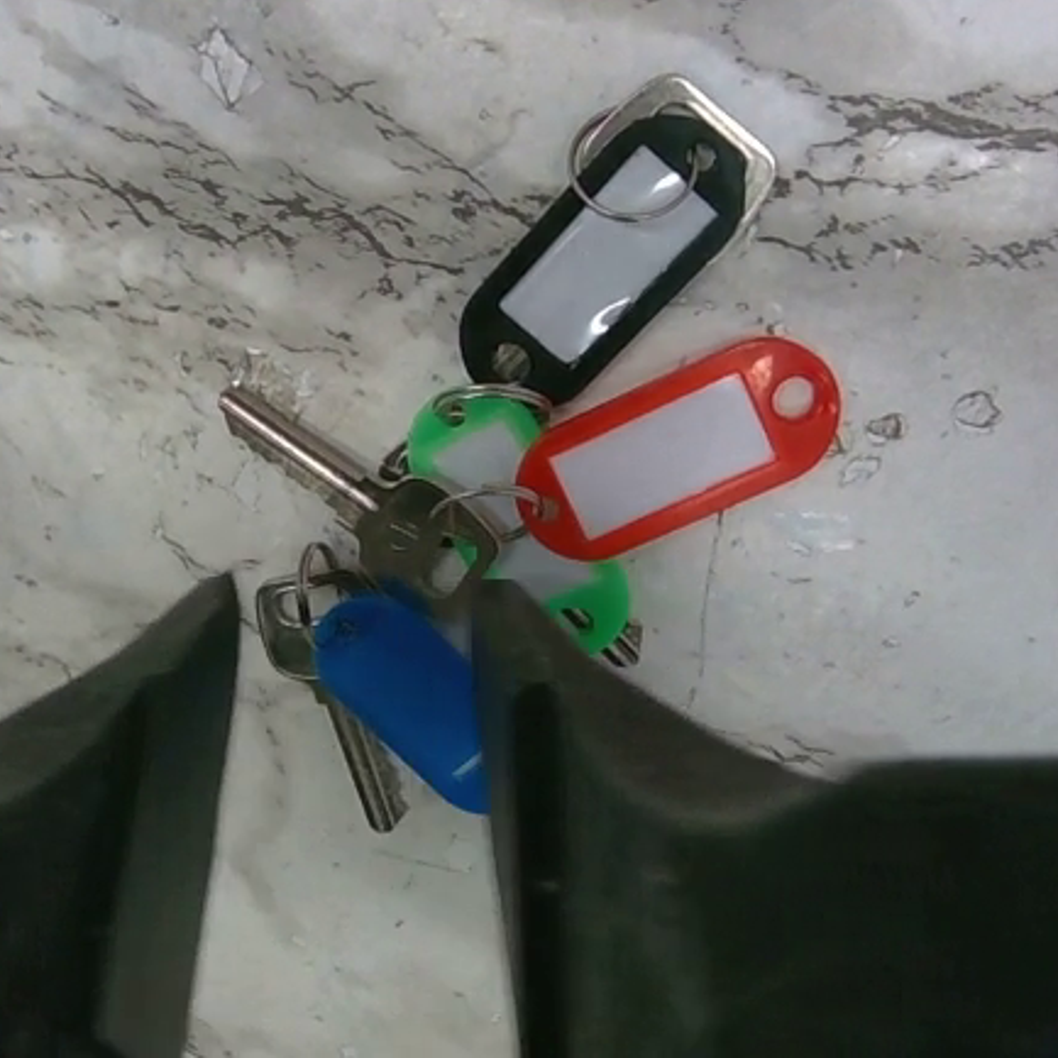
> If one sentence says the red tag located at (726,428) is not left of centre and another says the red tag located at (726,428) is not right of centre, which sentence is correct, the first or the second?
The first
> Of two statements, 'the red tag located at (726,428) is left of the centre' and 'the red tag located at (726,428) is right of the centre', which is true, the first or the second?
The second
